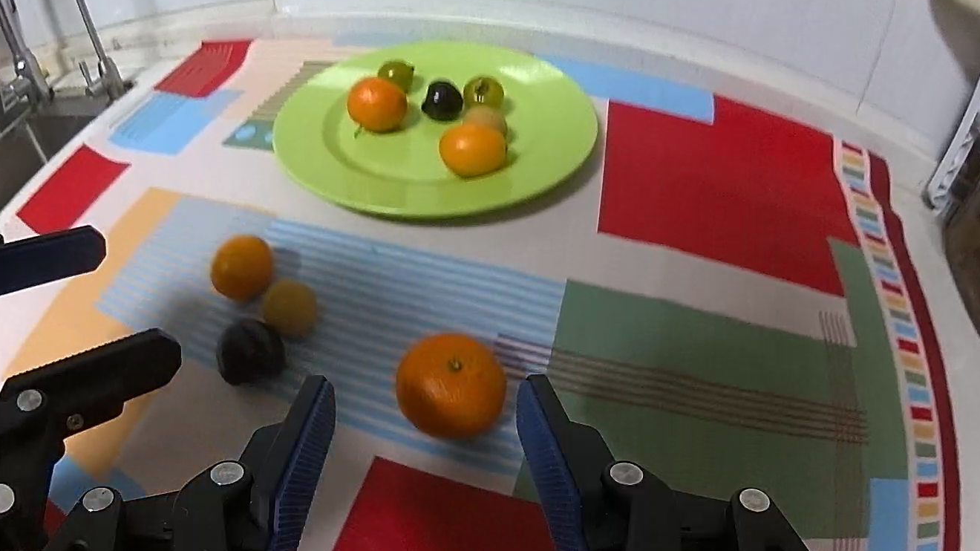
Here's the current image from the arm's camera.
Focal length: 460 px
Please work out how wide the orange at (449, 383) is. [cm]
3.9 centimetres
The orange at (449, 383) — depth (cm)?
Around 15.3 centimetres.
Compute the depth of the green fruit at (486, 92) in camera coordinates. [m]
Somewhere near 0.290 metres.
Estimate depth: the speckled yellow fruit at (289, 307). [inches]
The camera is 7.5 inches from the speckled yellow fruit at (289, 307).
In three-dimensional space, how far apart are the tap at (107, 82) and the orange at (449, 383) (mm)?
About 551 millimetres apart.
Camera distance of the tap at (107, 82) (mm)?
Looks like 429 millimetres.
